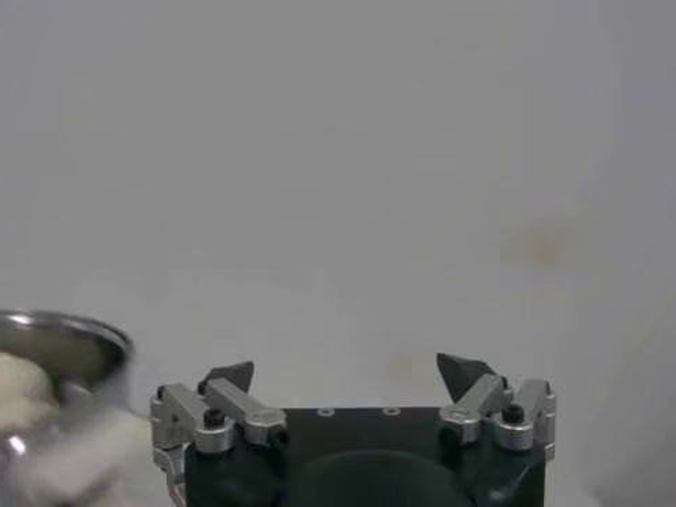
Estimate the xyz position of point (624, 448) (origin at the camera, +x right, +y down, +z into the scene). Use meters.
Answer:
(0.365, 0.249, 0.583)

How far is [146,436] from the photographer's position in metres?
0.304

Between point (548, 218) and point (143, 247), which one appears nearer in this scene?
point (548, 218)

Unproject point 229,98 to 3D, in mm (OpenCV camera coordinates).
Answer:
(-150, -212, 624)

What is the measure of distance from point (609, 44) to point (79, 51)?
27.76 inches

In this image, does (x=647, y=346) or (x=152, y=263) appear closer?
(x=647, y=346)

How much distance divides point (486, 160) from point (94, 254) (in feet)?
1.882

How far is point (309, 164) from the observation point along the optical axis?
1.990 feet

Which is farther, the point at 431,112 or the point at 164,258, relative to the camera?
the point at 164,258

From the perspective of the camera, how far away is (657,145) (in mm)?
543

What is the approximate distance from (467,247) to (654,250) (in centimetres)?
22.0

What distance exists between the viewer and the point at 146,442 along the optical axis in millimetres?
300

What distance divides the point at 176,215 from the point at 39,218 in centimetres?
23.2

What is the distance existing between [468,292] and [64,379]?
464 millimetres

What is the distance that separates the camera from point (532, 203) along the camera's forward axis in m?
0.569

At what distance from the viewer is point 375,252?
603mm

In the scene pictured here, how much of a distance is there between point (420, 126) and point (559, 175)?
0.180 metres

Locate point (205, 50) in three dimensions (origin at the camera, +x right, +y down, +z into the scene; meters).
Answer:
(-0.182, -0.279, 0.625)

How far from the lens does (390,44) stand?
0.577 meters

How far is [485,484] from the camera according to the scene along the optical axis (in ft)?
0.428

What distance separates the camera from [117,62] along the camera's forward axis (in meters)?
0.646
